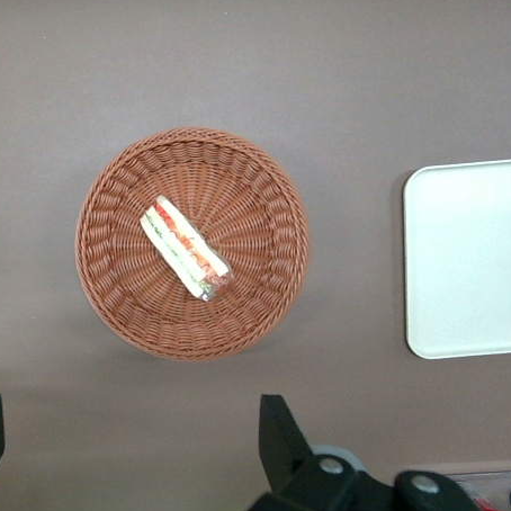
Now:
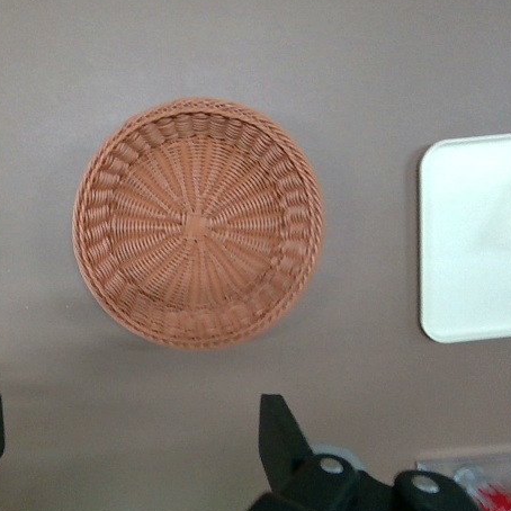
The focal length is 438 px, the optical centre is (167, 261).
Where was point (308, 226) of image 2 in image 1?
[295, 246]
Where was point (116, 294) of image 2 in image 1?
[115, 307]
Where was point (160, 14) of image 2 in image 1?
[159, 50]
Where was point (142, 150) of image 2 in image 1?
[141, 174]
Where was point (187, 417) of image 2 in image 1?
[181, 425]
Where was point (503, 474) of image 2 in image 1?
[493, 491]
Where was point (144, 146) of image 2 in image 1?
[143, 171]
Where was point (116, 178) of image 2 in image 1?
[117, 200]
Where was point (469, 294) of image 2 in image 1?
[455, 313]
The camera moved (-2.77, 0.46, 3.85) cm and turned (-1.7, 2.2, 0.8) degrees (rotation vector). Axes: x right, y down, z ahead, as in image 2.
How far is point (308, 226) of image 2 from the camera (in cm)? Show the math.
In image 1: (295, 246)
Lens distortion: small
With the camera's turn undone = (295, 246) rotated by (1.7, -2.2, -0.8) degrees = (277, 232)
Parallax in x = 277 - 308 = -31 px
Pixels from centre = 277 - 167 = 110 px
Depth = (focal length * move right - pixels from centre * move ahead) / parallax = (438 * (-2.77) - 110 * 3.85) / (-31) = (-1213.26 - 423.5) / (-31) = -1636.76 / (-31) = 52.8 cm
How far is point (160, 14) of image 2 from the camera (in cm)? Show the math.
In image 1: (159, 50)
Lens distortion: small
With the camera's turn undone = (159, 50) rotated by (1.7, -2.2, -0.8) degrees = (139, 34)
Parallax in x = 139 - 160 = -21 px
Pixels from centre = 139 - 167 = -28 px
Depth = (focal length * move right - pixels from centre * move ahead) / parallax = (438 * (-2.77) - (-28) * 3.85) / (-21) = (-1213.26 - (-107.8)) / (-21) = -1105.46 / (-21) = 52.6 cm
